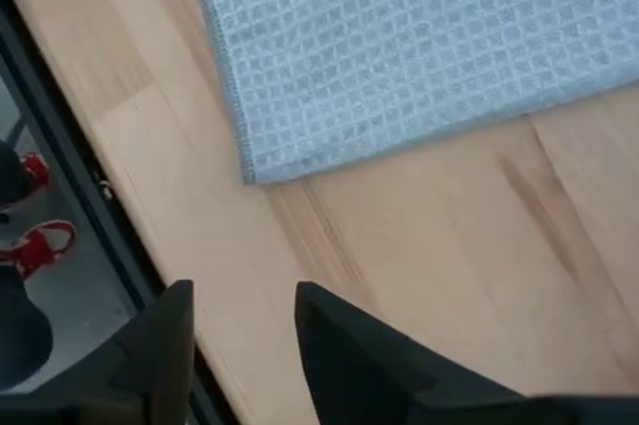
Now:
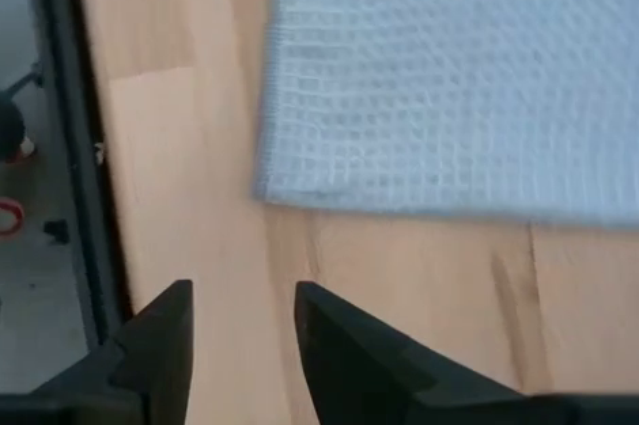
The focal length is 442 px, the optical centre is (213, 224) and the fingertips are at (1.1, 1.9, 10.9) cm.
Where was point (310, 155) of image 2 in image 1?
[284, 127]
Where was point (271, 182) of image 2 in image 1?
[256, 165]
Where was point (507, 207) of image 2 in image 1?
[492, 108]
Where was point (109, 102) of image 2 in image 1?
[96, 139]
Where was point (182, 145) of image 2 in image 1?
[171, 157]
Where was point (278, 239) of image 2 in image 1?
[284, 213]
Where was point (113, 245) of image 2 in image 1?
[141, 259]
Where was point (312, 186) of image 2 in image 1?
[294, 156]
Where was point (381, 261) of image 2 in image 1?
[388, 201]
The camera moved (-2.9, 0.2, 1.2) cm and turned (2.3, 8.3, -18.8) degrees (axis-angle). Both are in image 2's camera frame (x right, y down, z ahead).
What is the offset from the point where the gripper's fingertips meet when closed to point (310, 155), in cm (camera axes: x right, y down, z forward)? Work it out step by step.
In image 1: (284, 127)
Lens distortion: small
Corrected for the turn = (284, 127) rotated by (-2.3, -8.3, 18.8) degrees = (244, 164)
Disparity in x = 244 − 310 = -66 px
Pixels from centre = 244 − 213 = 31 px
Depth = (focal length × move right − pixels from centre × move ahead) / disparity = (442 × (-2.9) − 31 × 1.2) / (-66) = (-1281.8 − 37.2) / (-66) = -1319 / (-66) = 20.0 cm
Right of the camera = (x − centre x) × depth / focal length = (310 − 213) × 20.0 / 442 = 4.4 cm
Down from the camera = (y − centre y) × depth / focal length = (155 − 224) × 20.0 / 442 = -3.1 cm
Offset = (right, down, depth) − fingertips = (4.4, -3.1, 20.0) − (1.1, 1.9, 10.9) = (3.3, -5.0, 9.1) cm
Between the fingers? no
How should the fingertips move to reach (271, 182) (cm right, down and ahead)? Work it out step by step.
In image 1: (256, 165)
Lens distortion: small
Corrected for the turn = (256, 165) rotated by (-2.3, -8.3, 18.8) degrees = (207, 189)
Disparity in x = 207 − 271 = -64 px
Pixels from centre = 207 − 213 = -6 px
Depth = (focal length × move right − pixels from centre × move ahead) / disparity = (442 × (-2.9) − (-6) × 1.2) / (-64) = (-1281.8 − (-7.2)) / (-64) = -1274.6 / (-64) = 19.9 cm
Right of the camera = (x − centre x) × depth / focal length = (271 − 213) × 19.9 / 442 = 2.6 cm
Down from the camera = (y − centre y) × depth / focal length = (182 − 224) × 19.9 / 442 = -1.9 cm
Offset = (right, down, depth) − fingertips = (2.6, -1.9, 19.9) − (1.1, 1.9, 10.9) = (1.5, -3.8, 9.0) cm
Between the fingers? no
